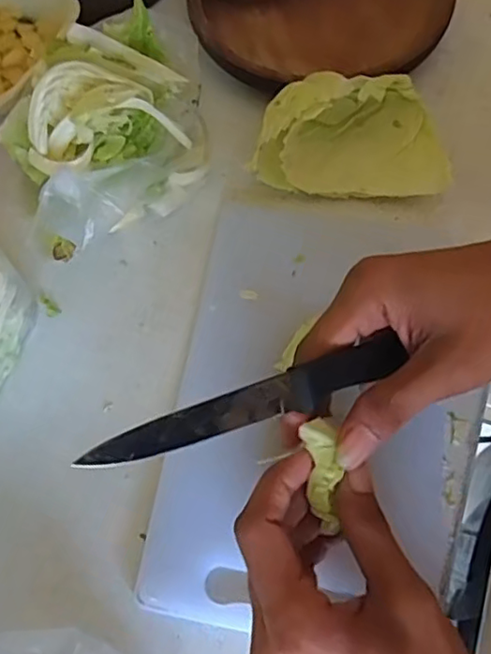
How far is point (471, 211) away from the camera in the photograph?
0.389m

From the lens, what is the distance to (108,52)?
38.2 cm

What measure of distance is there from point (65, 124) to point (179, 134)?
7.0 cm

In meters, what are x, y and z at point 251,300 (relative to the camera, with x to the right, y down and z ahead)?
(0.003, -0.017, 0.367)

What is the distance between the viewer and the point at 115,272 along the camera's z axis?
389 millimetres

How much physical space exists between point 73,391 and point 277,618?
0.192m

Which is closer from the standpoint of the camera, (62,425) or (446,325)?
(446,325)

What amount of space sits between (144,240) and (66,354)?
90 mm

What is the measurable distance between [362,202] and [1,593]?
0.311 meters

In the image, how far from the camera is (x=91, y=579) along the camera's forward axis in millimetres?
319

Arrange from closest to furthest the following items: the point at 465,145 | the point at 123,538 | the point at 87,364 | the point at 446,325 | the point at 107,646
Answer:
1. the point at 446,325
2. the point at 107,646
3. the point at 123,538
4. the point at 87,364
5. the point at 465,145

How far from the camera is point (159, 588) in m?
0.310

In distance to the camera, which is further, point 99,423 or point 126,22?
point 126,22

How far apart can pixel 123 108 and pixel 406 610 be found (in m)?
0.295

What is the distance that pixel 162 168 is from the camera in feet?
1.216

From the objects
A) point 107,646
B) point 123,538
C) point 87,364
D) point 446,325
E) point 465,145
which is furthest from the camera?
point 465,145

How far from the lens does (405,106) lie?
392 millimetres

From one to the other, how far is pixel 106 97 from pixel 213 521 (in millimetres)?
244

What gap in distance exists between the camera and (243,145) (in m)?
0.422

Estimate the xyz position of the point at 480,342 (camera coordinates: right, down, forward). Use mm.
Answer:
(98, 6, 259)

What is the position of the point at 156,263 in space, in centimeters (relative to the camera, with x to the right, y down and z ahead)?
(-5.9, -4.2, 39.3)

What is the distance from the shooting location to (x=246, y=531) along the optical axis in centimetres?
24.2

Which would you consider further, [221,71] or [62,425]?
[221,71]
